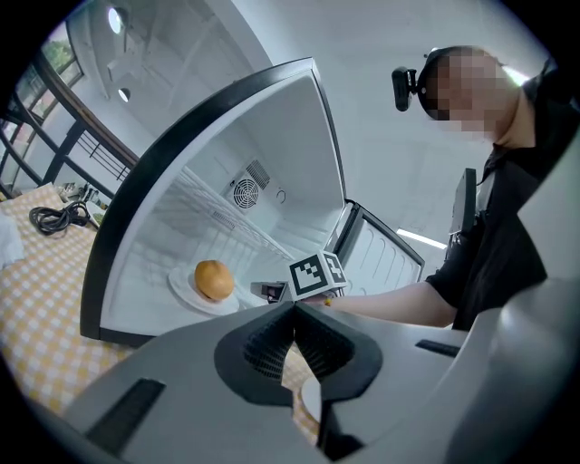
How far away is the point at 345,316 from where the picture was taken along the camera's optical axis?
0.077 metres

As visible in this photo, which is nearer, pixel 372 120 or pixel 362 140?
pixel 372 120

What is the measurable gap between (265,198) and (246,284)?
29.7 centimetres

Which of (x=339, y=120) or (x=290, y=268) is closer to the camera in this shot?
(x=290, y=268)

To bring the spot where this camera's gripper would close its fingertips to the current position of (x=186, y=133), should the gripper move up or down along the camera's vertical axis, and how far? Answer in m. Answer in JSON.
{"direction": "up", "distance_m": 0.135}

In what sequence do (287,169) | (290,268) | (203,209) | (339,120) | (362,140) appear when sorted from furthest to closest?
(362,140), (339,120), (287,169), (203,209), (290,268)

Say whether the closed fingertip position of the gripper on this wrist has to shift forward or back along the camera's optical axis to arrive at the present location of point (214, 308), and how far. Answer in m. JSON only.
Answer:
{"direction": "forward", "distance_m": 0.119}

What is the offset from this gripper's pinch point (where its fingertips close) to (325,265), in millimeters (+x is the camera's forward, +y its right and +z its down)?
(89, 43, -6)

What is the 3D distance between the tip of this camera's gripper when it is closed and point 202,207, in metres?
0.309

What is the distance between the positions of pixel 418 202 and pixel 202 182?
12.404 feet

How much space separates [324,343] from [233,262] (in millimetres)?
398

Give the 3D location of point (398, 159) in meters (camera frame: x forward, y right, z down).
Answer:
(2.112, 2.118, -1.480)

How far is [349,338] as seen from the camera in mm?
55

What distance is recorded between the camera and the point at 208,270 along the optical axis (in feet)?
0.760

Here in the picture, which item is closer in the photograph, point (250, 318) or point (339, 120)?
point (250, 318)

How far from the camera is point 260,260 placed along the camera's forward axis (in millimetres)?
459

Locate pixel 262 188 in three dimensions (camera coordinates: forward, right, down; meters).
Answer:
(0.412, -0.091, -0.139)

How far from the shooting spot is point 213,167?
10.97 inches

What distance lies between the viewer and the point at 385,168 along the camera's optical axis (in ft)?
7.985

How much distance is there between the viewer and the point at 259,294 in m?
0.259

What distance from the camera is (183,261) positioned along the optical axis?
0.284 meters

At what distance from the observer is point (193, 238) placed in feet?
0.967

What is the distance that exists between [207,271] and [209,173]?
0.720 ft

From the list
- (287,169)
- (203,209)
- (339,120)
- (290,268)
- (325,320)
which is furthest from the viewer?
(339,120)

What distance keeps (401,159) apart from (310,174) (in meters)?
3.001

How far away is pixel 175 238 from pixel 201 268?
11.1cm

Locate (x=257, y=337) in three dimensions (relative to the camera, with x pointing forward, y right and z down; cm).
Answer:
(6.1, -1.8, 5.5)
